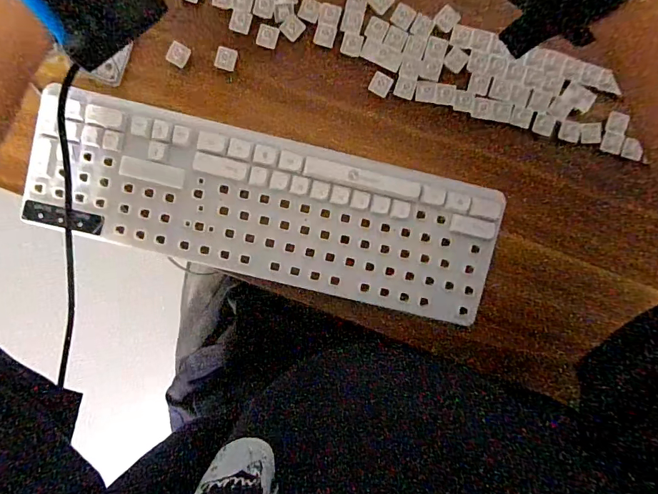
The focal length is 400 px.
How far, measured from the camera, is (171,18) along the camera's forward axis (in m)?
0.345

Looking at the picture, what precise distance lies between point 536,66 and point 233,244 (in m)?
0.307

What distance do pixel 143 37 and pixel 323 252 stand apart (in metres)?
0.245

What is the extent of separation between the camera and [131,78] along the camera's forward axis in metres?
0.346

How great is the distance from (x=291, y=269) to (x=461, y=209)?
0.530 ft

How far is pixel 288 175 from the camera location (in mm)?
357

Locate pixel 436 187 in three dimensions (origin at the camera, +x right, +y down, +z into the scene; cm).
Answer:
(9.3, -5.2, 37.0)

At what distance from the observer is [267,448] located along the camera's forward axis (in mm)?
280

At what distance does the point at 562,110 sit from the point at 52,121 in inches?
17.61

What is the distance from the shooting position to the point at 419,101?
371 millimetres

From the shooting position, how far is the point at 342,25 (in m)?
0.358

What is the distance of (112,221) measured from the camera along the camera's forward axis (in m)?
0.342

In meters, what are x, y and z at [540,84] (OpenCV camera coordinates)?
(0.182, -0.142, 0.378)

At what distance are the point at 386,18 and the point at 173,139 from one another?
0.702ft

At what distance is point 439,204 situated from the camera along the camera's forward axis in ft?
1.221

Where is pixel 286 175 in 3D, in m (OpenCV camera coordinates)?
(-0.039, -0.063, 0.357)

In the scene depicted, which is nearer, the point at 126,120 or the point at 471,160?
the point at 126,120

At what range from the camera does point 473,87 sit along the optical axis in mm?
373

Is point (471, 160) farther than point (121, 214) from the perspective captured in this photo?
Yes

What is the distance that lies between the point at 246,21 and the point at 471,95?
207 millimetres
